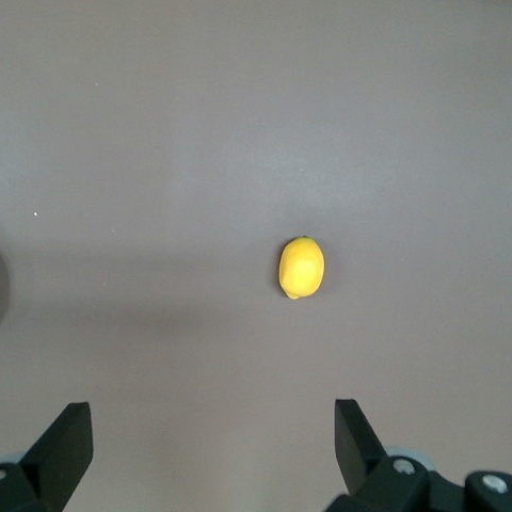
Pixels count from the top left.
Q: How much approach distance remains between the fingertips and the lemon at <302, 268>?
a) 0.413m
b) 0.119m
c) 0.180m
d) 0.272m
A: a)
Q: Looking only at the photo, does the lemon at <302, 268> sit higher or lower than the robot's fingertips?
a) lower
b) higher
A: b)
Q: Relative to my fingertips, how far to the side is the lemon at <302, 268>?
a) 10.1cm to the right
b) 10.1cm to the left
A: a)
